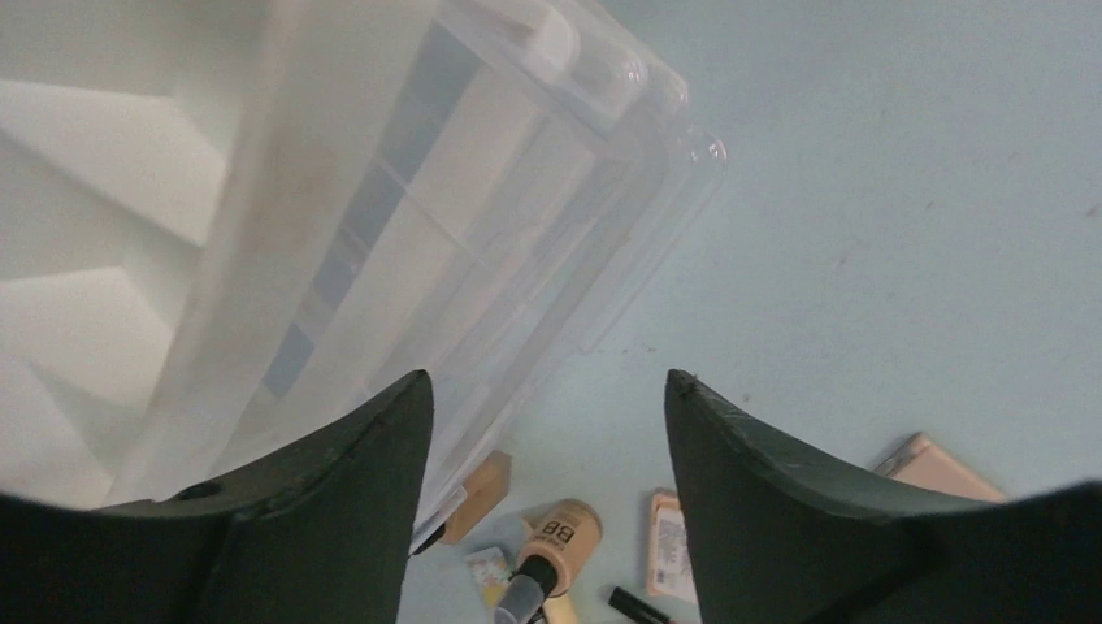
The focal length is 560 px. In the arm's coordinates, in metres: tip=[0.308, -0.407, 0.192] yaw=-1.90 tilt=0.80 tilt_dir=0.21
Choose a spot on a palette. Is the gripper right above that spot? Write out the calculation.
Palette: pixel (668, 544)
Spot straight below the gripper: (701, 285)
Offset right in the image ≈ -0.010 m
Offset up in the image ≈ -0.156 m
Image right, in the arm's axes = (cos(yaw), sin(yaw)) = (cos(-1.90), sin(-1.90)) = (-0.323, -0.946)
Image up, in the arm's axes = (-sin(yaw), cos(yaw)) = (0.946, -0.323)
Move = offset right * image right + offset up * image up = -0.010 * (-0.323, -0.946) + (-0.156) * (0.946, -0.323) = (-0.144, 0.060) m
Goal = tip + move = (0.308, -0.407) + (-0.144, 0.060) = (0.164, -0.347) m
Distance to move = sqrt((-0.144)^2 + 0.060^2) = 0.156 m
Lined up (within 0.02 m)? 0.156 >= 0.02, so no
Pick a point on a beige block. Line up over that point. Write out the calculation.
Beige block: pixel (476, 492)
Spot straight below the gripper: (701, 285)
Offset right in the image ≈ -0.125 m
Offset up in the image ≈ -0.135 m
Image right, in the arm's axes = (cos(yaw), sin(yaw)) = (cos(-1.90), sin(-1.90)) = (-0.323, -0.946)
Image up, in the arm's axes = (-sin(yaw), cos(yaw)) = (0.946, -0.323)
Move = offset right * image right + offset up * image up = -0.125 * (-0.323, -0.946) + (-0.135) * (0.946, -0.323) = (-0.087, 0.162) m
Goal = tip + move = (0.308, -0.407) + (-0.087, 0.162) = (0.221, -0.245) m
Distance to move = sqrt((-0.087)^2 + 0.162^2) = 0.184 m
Lined up before moving (within 0.02 m)? 0.184 >= 0.02, so no
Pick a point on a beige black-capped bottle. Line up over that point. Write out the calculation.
Beige black-capped bottle: pixel (562, 536)
Spot straight below the gripper: (701, 285)
Offset right in the image ≈ -0.068 m
Offset up in the image ≈ -0.151 m
Image right, in the arm's axes = (cos(yaw), sin(yaw)) = (cos(-1.90), sin(-1.90)) = (-0.323, -0.946)
Image up, in the arm's axes = (-sin(yaw), cos(yaw)) = (0.946, -0.323)
Move = offset right * image right + offset up * image up = -0.068 * (-0.323, -0.946) + (-0.151) * (0.946, -0.323) = (-0.121, 0.113) m
Goal = tip + move = (0.308, -0.407) + (-0.121, 0.113) = (0.187, -0.294) m
Distance to move = sqrt((-0.121)^2 + 0.113^2) = 0.166 m
Lined up before moving (within 0.02 m)? 0.166 >= 0.02, so no
